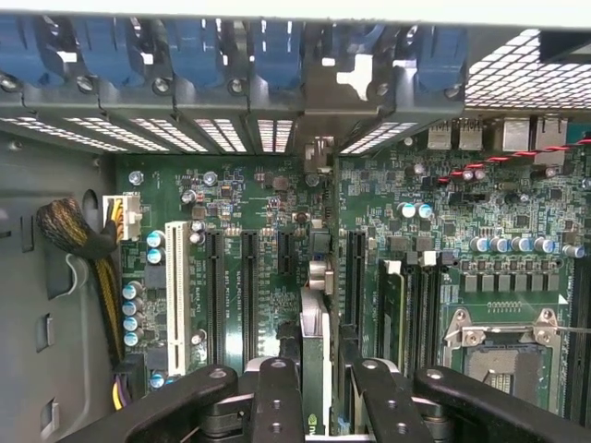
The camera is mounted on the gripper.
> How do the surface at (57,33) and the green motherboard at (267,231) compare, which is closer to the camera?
surface at (57,33)
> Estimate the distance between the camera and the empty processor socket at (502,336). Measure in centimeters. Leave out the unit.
22.3
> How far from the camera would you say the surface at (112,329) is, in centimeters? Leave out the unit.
20.3
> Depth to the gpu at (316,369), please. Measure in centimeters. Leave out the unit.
12.8
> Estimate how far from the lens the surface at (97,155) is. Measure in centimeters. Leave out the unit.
19.4
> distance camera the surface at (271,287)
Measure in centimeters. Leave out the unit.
21.4
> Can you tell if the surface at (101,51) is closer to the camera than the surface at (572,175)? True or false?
true
